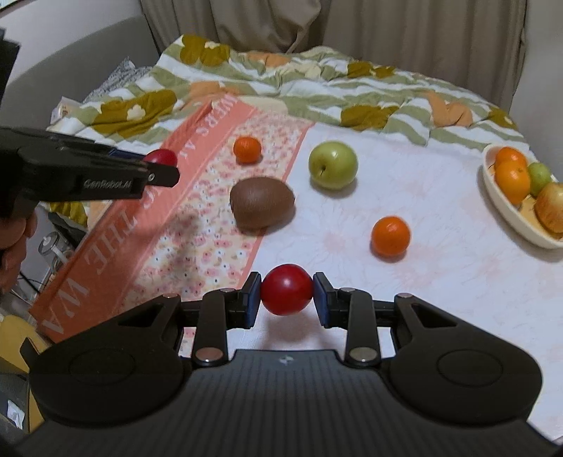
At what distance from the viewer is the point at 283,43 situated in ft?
3.881

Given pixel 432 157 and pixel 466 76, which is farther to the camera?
pixel 466 76

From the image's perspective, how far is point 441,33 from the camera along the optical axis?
3.011 ft

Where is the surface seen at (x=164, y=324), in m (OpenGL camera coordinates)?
(-0.037, -0.033, -0.069)

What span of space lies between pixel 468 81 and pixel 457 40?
0.262 metres

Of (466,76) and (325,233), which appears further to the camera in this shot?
(466,76)

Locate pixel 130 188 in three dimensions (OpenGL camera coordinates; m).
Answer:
(-0.091, 0.016, -0.136)

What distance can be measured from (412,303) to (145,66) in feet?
5.074

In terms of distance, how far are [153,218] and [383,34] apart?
139.6cm

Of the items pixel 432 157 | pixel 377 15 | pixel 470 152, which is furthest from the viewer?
pixel 377 15

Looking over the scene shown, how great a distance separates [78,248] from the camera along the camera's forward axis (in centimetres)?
20.0

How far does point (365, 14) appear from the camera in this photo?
1005 mm

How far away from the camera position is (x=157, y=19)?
1106 mm

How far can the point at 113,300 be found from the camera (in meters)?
0.213

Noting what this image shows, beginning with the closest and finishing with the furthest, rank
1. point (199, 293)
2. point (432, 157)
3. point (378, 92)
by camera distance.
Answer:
1. point (199, 293)
2. point (432, 157)
3. point (378, 92)

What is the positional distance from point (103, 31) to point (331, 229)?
150.3 cm

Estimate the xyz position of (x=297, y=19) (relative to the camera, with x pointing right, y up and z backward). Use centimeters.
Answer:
(6.1, 94.3, -100.1)

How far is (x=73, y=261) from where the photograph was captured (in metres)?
0.190

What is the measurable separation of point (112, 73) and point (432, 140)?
4.812 feet

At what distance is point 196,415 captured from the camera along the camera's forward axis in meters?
0.037

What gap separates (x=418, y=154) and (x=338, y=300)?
31.2 cm

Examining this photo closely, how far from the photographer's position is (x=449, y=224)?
254mm

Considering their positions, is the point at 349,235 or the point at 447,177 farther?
the point at 447,177
